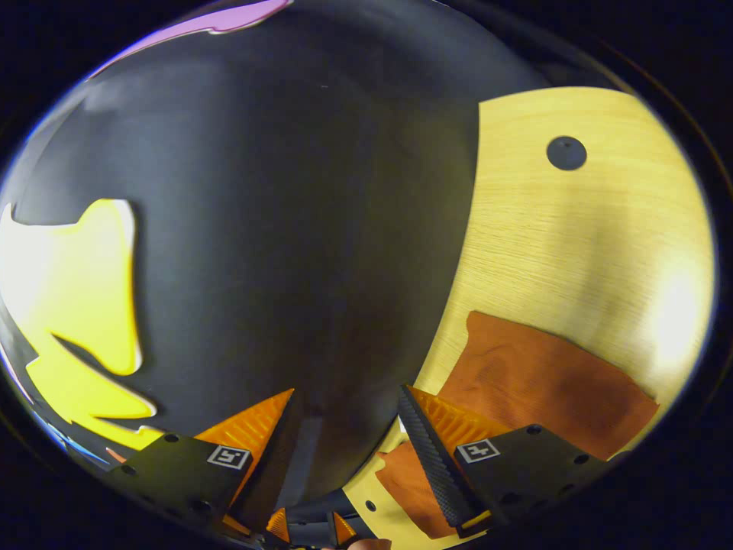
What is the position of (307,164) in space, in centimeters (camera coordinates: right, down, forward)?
(-4.5, -9.9, 17.2)

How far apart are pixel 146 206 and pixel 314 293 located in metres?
0.15

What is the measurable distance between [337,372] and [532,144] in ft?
1.33

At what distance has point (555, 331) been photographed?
0.650 feet

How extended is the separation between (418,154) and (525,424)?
1.165 feet

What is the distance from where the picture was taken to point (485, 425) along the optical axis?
0.270ft

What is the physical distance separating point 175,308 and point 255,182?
11.7cm

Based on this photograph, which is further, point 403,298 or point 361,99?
point 403,298

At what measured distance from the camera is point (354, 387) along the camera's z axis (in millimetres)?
262

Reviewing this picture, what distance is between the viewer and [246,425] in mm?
84

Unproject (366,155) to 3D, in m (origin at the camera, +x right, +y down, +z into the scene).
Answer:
(0.002, -0.124, 0.202)

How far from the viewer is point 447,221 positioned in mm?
302

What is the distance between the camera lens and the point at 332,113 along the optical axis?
172 millimetres

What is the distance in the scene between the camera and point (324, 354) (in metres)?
0.22

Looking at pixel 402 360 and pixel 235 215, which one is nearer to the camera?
pixel 235 215

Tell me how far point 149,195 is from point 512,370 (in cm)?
37.1

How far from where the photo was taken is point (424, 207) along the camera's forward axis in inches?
10.44

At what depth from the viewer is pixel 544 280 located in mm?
222

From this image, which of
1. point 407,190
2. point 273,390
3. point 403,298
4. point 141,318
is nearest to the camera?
point 141,318

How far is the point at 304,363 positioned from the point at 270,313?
2.63 inches

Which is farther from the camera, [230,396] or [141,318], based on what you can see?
[230,396]

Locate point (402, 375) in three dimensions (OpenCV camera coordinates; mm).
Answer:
(54, 166, 331)

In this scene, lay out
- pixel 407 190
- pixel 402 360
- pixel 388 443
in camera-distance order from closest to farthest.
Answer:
pixel 407 190 → pixel 402 360 → pixel 388 443
